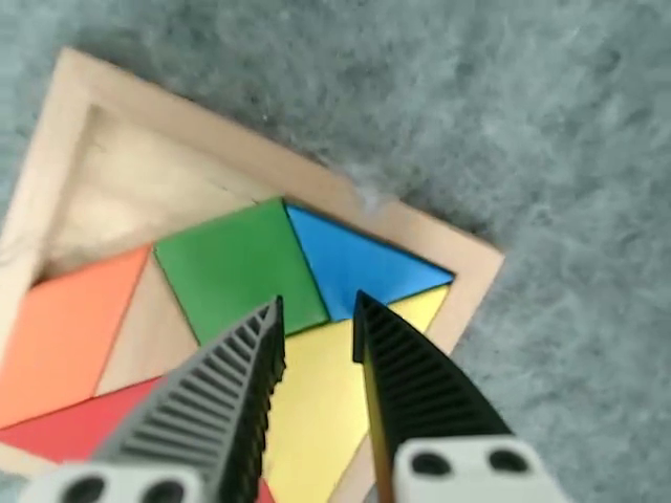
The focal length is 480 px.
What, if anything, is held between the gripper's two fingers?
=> nothing
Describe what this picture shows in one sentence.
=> A gripper with two black ribbed fingers is above a wooden tray of colorful flat geometric puzzle pieces on a mottled gray surface.
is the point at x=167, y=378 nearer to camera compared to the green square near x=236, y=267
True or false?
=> true
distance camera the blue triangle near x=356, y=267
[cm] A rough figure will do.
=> 13
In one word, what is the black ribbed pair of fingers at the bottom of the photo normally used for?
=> gripping
